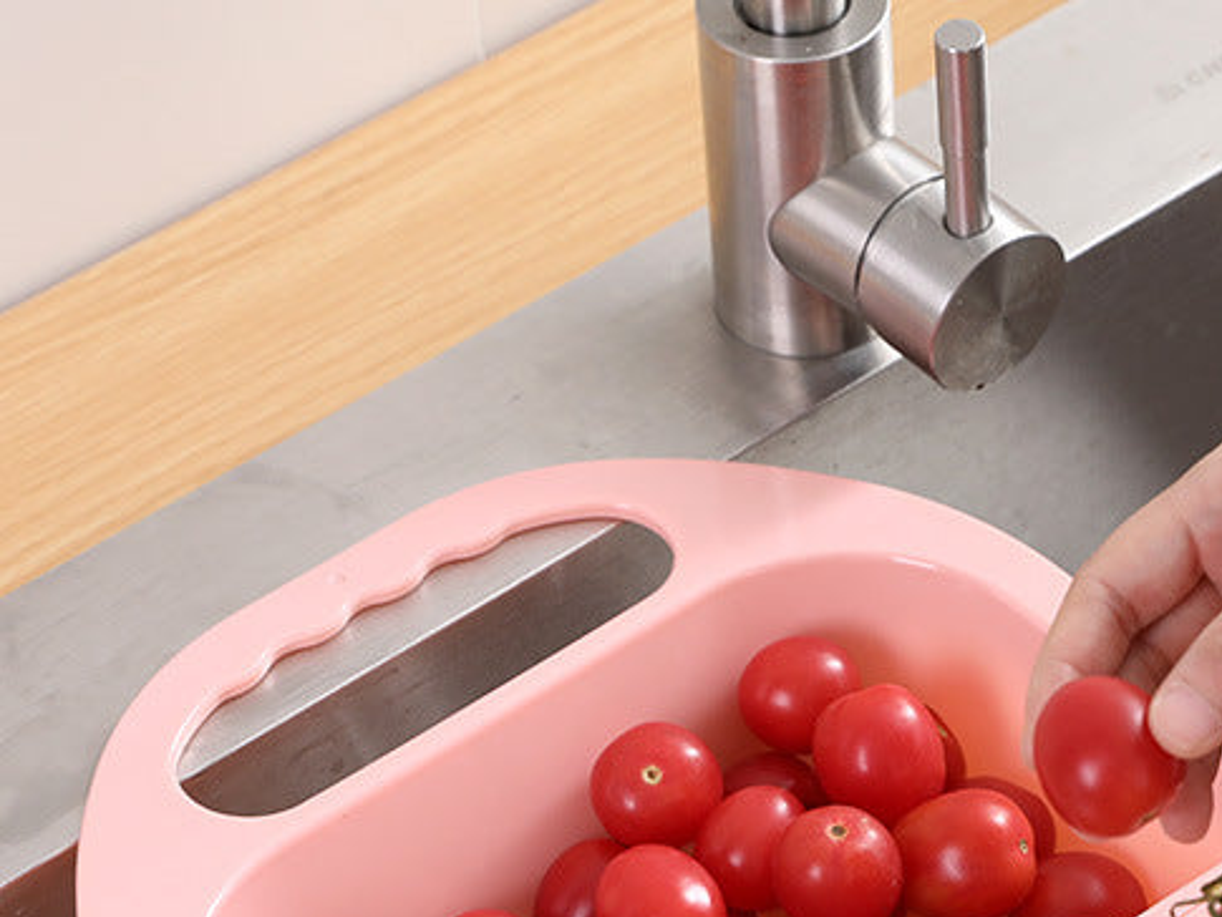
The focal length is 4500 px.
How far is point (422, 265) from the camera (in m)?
1.07
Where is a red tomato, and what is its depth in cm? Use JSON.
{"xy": [1102, 757], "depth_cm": 90.0}
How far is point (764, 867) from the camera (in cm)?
99.7
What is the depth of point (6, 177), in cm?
104.4
